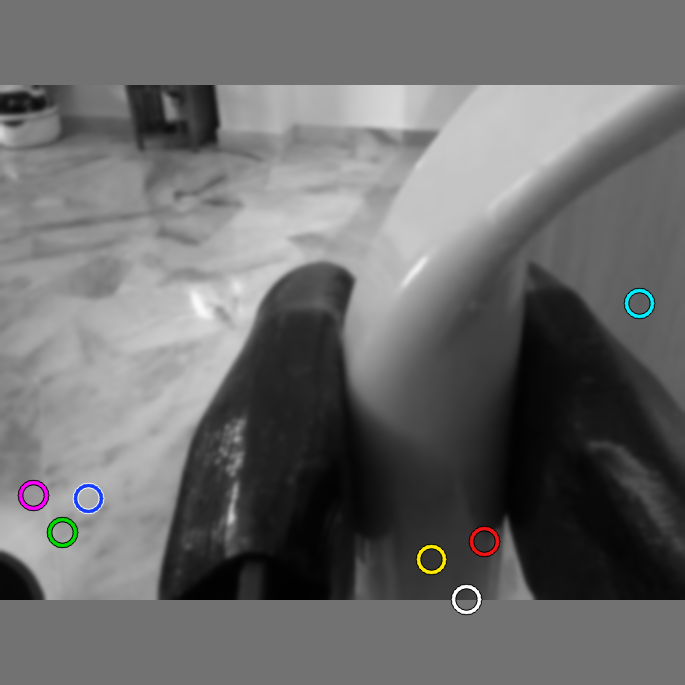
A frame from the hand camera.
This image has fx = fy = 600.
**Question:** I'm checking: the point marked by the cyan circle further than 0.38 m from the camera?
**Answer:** Yes.

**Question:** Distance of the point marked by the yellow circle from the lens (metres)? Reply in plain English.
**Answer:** Along the camera's viewing axis, the point marked by the yellow circle is 0.077 m out.

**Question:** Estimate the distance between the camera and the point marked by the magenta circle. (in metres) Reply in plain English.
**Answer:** From the look of it, the point marked by the magenta circle is 1.075 m from the camera.

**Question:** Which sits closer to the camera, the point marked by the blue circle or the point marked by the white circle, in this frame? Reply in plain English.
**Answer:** Of the point marked by the blue circle and the point marked by the white circle, the shallower in depth is the point marked by the white circle.

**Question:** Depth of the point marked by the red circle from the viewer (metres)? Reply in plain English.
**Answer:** The picture puts the point marked by the red circle at a depth of 0.078 m.

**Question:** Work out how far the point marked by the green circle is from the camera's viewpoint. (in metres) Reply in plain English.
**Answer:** From the viewpoint of this photo, the point marked by the green circle is 1.007 m away.

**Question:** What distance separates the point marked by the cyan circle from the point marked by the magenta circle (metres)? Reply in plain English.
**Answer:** A string stretched from the point marked by the cyan circle to the point marked by the magenta circle would measure 1.028 m.

